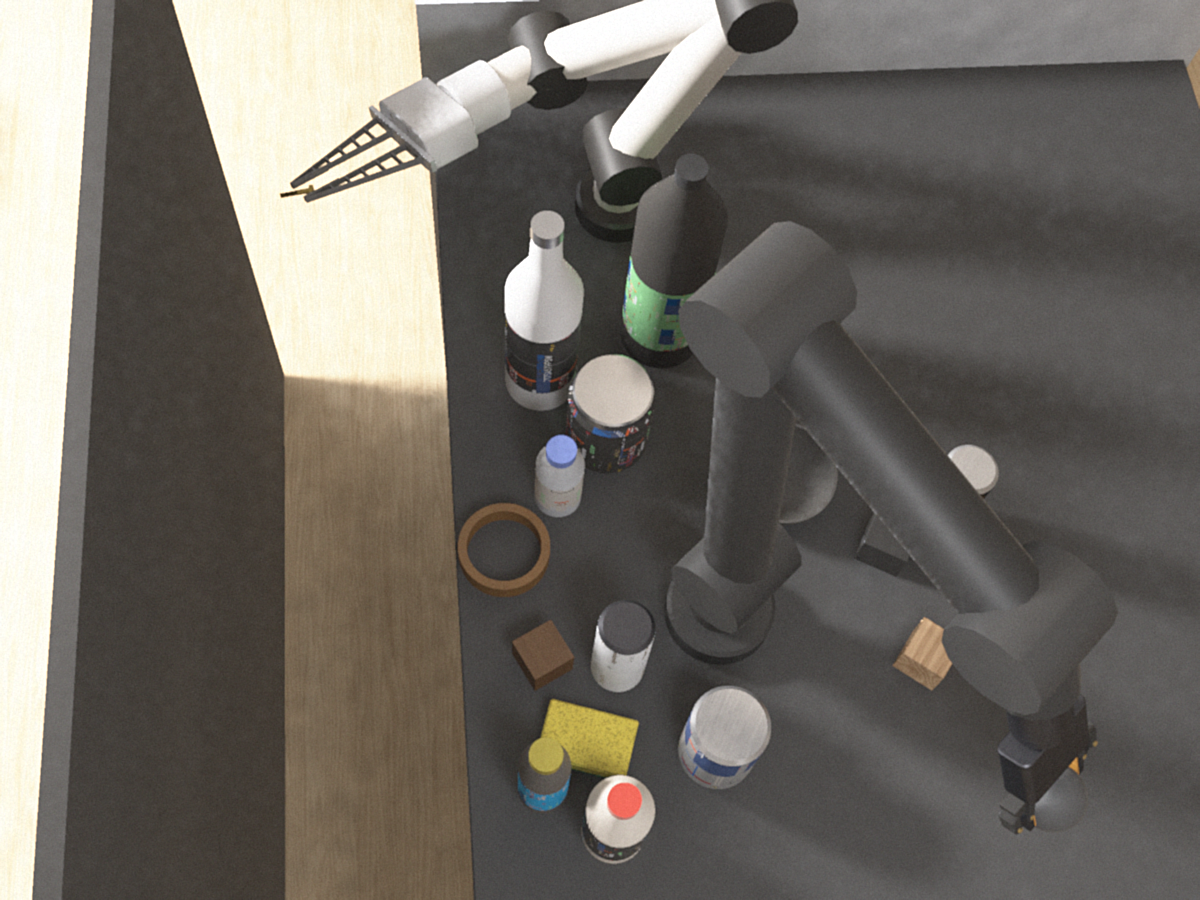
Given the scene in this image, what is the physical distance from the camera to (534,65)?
1.559 meters

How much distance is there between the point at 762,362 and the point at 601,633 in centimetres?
45.1

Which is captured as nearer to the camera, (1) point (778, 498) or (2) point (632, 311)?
(1) point (778, 498)

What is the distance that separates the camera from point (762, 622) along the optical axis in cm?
144.7

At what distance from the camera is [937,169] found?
5.685 feet

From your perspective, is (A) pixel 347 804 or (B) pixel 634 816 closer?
(B) pixel 634 816

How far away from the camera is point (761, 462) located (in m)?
1.121

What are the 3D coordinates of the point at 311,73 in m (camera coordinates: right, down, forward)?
(-0.526, -0.687, 2.663)

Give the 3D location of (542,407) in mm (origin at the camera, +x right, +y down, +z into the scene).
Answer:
(-62, -46, 1563)

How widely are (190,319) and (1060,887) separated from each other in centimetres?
106.8

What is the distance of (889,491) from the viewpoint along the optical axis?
0.988 m

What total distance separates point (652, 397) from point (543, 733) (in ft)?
1.135

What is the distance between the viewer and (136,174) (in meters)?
1.364

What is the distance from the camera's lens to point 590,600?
4.866ft

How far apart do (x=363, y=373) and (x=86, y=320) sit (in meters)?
1.235

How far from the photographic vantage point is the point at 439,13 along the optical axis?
1.629 m

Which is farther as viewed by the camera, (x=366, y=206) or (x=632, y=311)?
(x=366, y=206)
